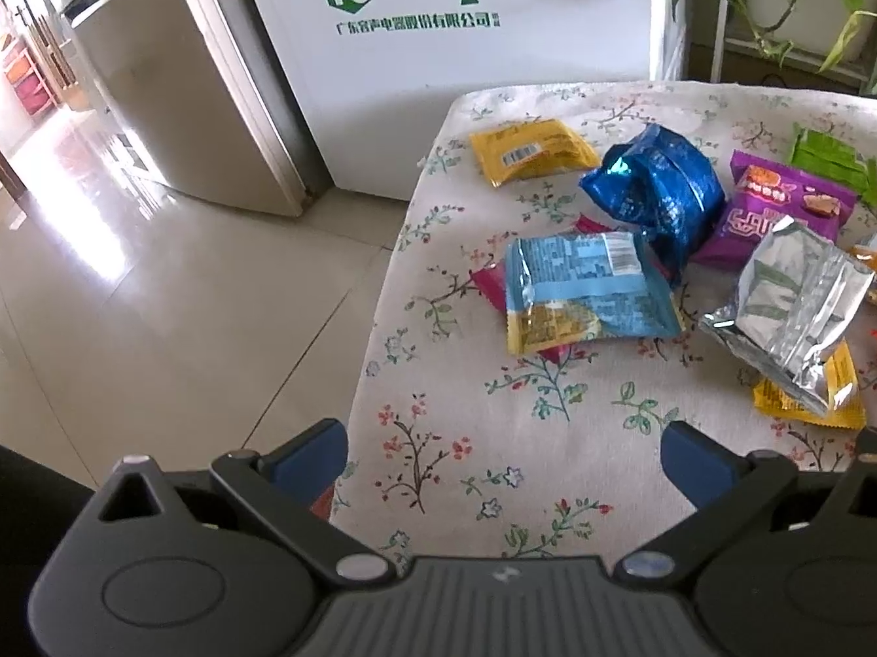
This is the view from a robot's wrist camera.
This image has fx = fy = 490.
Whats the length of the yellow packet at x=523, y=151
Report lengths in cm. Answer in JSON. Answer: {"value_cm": 8.0}
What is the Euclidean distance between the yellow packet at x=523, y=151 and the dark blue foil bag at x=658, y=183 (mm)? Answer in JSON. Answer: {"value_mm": 123}
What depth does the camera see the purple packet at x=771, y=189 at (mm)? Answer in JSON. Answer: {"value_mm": 261}
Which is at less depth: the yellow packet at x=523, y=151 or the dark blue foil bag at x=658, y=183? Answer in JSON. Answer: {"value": "dark blue foil bag"}
